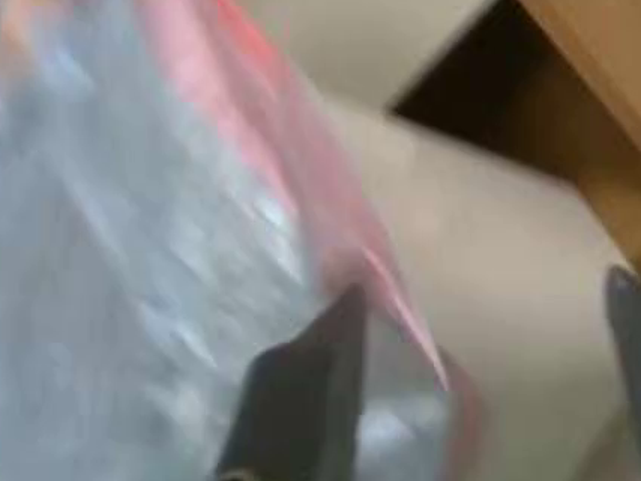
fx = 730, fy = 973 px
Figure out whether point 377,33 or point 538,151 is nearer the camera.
point 377,33
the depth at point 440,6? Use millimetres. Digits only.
414
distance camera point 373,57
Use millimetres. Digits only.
437
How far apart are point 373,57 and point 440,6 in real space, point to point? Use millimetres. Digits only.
47
